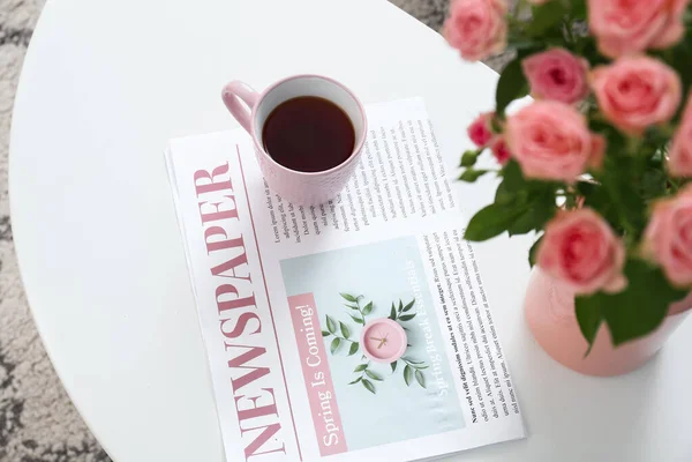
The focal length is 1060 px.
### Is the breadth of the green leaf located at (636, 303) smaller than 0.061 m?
yep

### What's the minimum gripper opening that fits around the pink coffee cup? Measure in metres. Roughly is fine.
Around 0.09 m across.

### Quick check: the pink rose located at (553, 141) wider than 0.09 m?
nope

